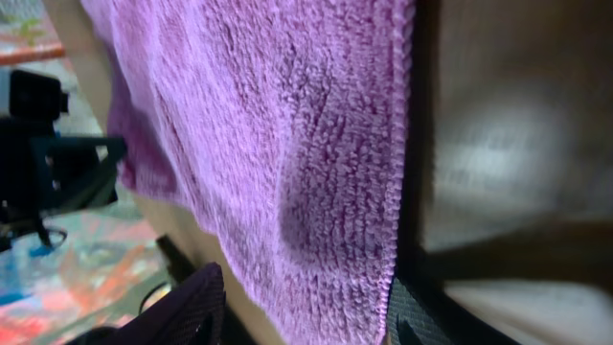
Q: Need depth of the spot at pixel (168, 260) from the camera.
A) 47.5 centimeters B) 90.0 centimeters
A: A
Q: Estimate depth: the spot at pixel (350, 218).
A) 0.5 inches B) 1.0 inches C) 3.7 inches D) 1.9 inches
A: C
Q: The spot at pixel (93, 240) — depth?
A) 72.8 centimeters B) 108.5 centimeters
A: B
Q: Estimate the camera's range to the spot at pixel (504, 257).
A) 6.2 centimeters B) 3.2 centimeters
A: A
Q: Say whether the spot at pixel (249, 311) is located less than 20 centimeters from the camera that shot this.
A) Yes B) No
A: B
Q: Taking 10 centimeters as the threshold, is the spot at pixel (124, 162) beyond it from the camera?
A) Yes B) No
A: A
